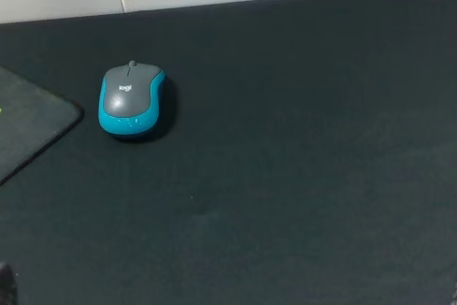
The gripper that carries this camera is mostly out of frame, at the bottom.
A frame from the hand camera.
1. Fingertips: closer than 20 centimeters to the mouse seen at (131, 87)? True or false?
false
